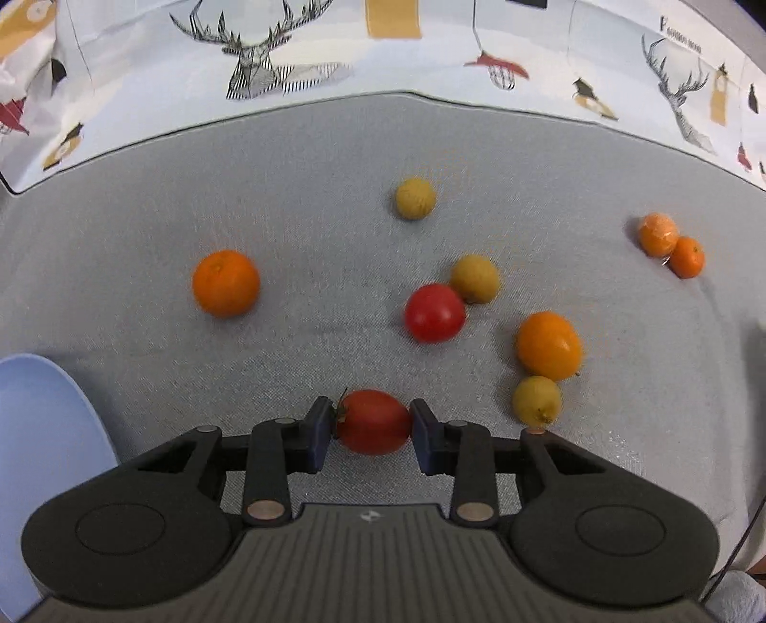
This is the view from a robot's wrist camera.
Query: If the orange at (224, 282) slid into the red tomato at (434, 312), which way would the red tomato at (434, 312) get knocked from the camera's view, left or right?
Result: Right.
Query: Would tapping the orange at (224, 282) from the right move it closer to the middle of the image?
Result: No.
